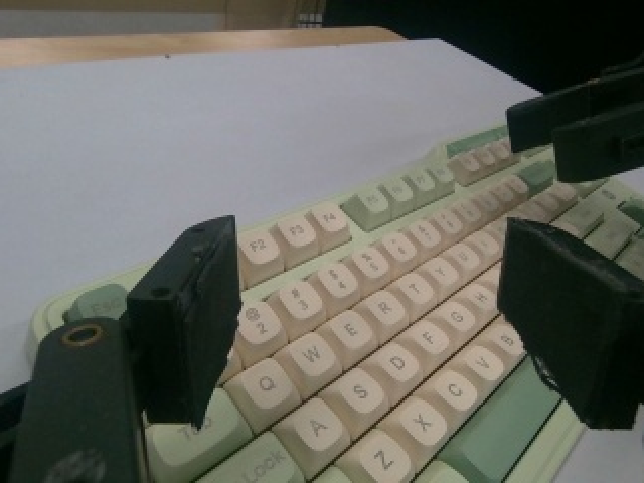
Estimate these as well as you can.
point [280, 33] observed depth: 0.520 m
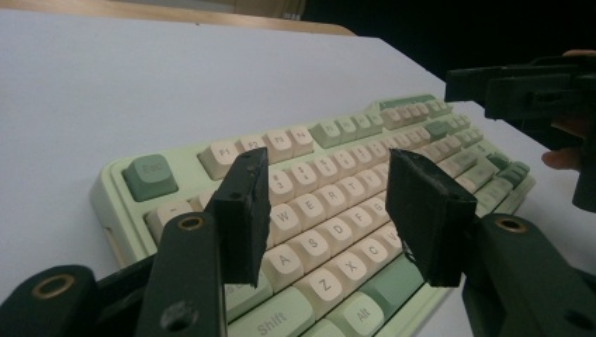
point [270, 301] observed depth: 0.122 m
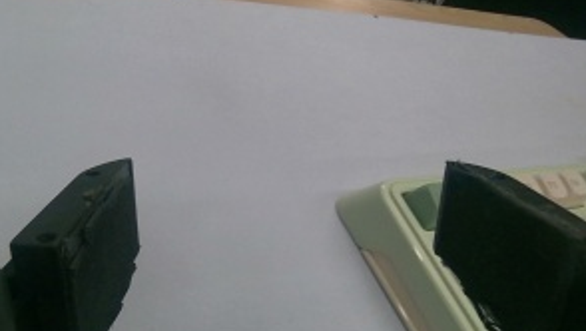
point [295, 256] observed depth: 0.188 m
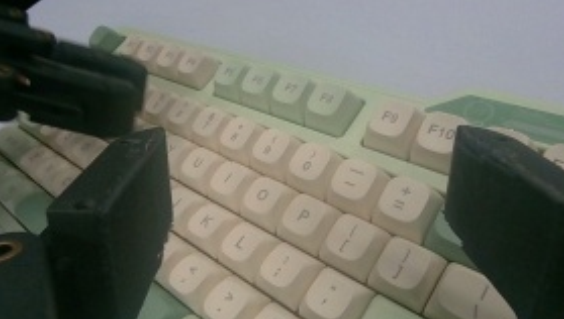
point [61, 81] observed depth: 0.168 m
